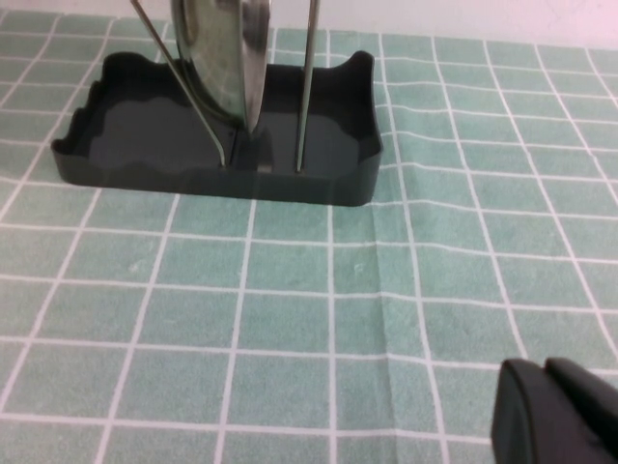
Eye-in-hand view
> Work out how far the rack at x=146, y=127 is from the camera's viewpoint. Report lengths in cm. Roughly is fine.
42 cm, roughly.
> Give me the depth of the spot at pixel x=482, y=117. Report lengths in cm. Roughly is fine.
That's 46 cm.
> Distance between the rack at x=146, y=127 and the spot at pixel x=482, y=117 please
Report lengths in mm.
The distance is about 253 mm.
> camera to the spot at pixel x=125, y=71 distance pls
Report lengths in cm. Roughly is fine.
Looks like 45 cm.
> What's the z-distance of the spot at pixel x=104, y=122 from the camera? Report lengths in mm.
415 mm or so.
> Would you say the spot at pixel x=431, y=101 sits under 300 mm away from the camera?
no
